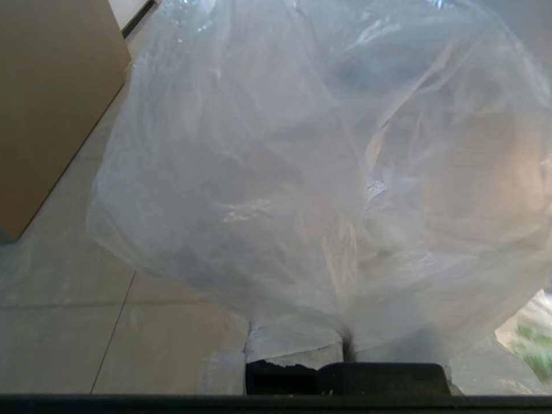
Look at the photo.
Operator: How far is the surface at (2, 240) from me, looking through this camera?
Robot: 1075 mm
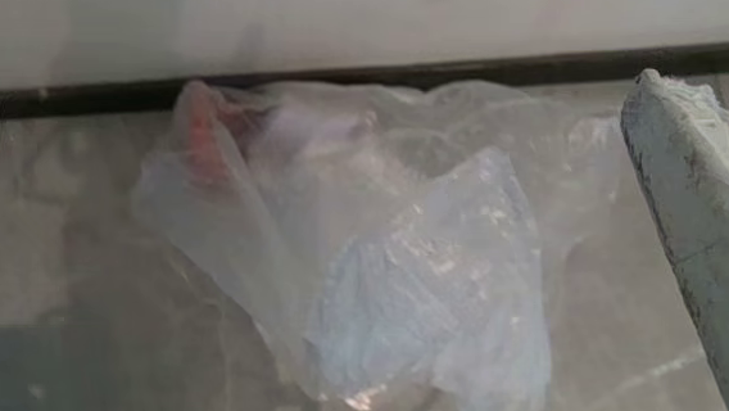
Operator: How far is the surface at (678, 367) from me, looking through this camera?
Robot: 677 mm
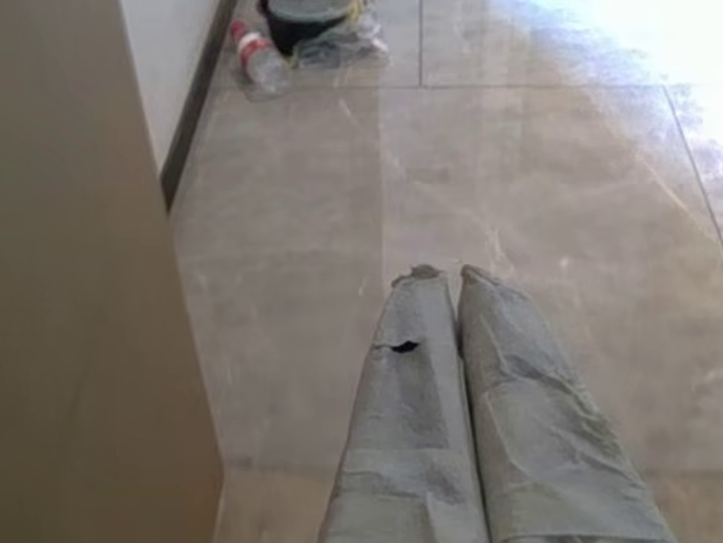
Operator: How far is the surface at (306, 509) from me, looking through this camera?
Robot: 919 mm
